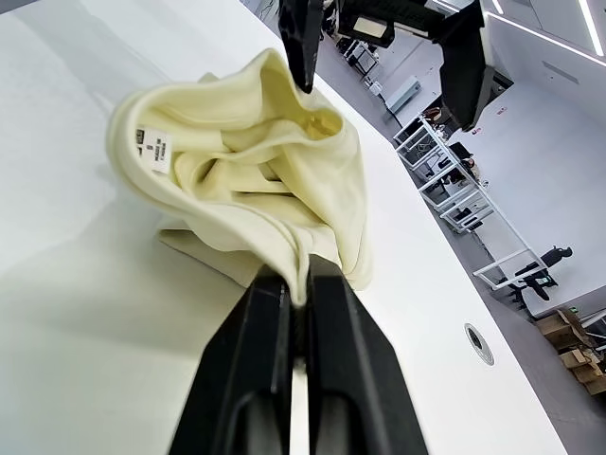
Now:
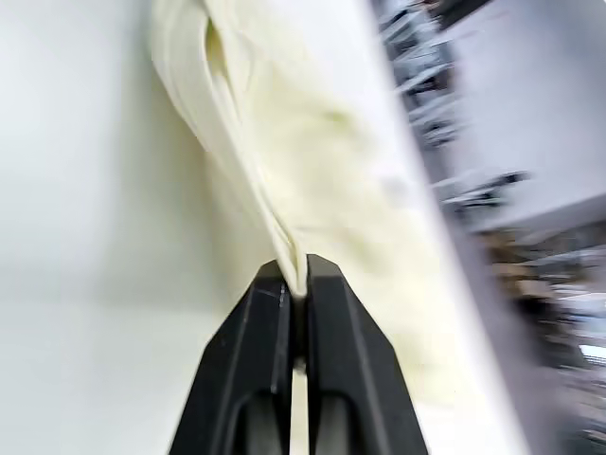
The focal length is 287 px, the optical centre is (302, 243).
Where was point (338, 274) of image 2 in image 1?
on the gripper
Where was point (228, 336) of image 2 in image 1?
on the gripper
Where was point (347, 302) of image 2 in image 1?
on the gripper
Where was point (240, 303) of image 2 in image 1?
on the gripper
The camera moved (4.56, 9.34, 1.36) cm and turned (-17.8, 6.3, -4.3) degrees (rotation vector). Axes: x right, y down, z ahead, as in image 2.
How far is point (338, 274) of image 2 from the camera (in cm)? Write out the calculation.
Same point in image 1: it moves with the camera, so can't triangulate
Depth ≈ 7.4 cm
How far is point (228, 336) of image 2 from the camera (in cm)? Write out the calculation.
Same point in image 1: it moves with the camera, so can't triangulate
Depth ≈ 6.2 cm
